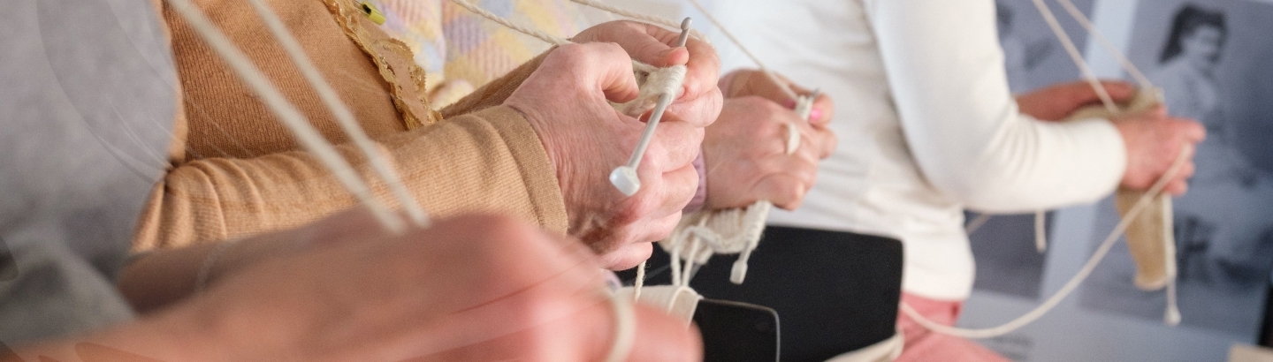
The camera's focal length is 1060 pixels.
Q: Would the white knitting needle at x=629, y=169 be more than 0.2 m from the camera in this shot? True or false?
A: True
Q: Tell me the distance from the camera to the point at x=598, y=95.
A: The depth is 0.591 m.
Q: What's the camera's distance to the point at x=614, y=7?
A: About 0.633 m.
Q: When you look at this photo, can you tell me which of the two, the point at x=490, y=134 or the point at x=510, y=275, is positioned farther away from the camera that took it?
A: The point at x=490, y=134 is further away.
